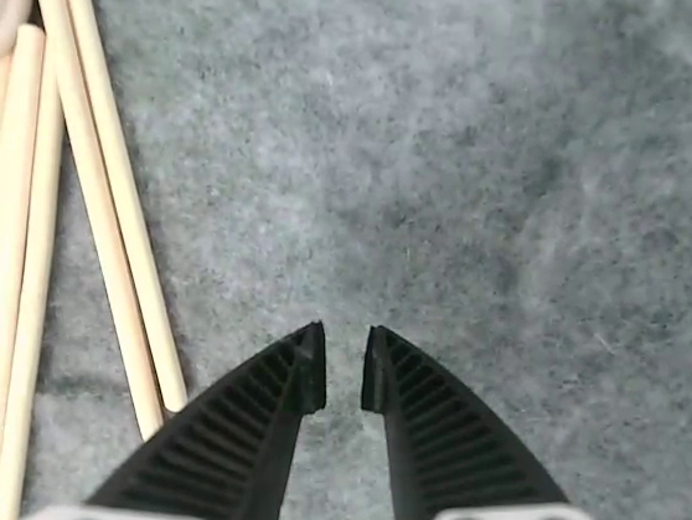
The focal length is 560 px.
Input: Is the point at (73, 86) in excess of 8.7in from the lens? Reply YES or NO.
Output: NO
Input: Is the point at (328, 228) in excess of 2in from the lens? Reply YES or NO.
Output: YES
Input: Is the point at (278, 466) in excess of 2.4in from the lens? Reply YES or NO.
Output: YES
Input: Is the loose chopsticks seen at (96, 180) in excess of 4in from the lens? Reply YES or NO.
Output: YES
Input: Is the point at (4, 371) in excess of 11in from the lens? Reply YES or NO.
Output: NO
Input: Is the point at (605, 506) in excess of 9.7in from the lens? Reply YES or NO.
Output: NO
